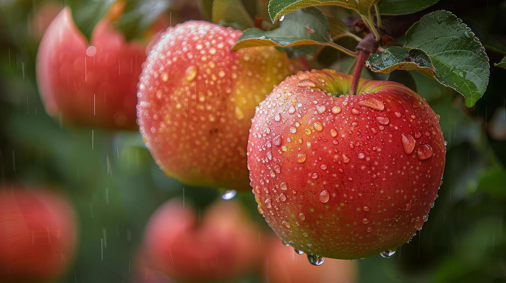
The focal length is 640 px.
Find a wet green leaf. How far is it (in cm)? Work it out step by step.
Position in the image: (443, 54)
Edges: (373, 54), (488, 70)
Size in pixels = √((488 - 373)² + (70 - 54)²) = 116 px
Real size ≈ 4.5 cm
Distance from the camera = focal length × real size / size in pixels = 640 × 4.5 / 116 = 24.8 cm
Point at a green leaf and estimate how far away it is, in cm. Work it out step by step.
Position in the image: (292, 32)
Edges: (231, 46), (329, 26)
Size in pixels = √((329 - 231)² + (46 - 26)²) = 100 px
Real size ≈ 4.3 cm
Distance from the camera = focal length × real size / size in pixels = 640 × 4.3 / 100 = 27.5 cm
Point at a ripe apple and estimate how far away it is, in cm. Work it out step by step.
Position in the image: (344, 165)
Edges: (249, 139), (437, 189)
Size in pixels = √((437 - 249)² + (189 - 139)²) = 195 px
Real size ≈ 7.9 cm
Distance from the camera = focal length × real size / size in pixels = 640 × 7.9 / 195 = 25.9 cm
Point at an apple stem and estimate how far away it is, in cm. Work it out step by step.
Position in the image: (358, 70)
Edges: (351, 94), (362, 50)
Size in pixels = √((362 - 351)² + (94 - 50)²) = 45 px
Real size ≈ 1.9 cm
Distance from the camera = focal length × real size / size in pixels = 640 × 1.9 / 45 = 27.0 cm
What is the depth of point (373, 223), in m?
0.262
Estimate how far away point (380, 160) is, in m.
0.252
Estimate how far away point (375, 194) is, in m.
0.255
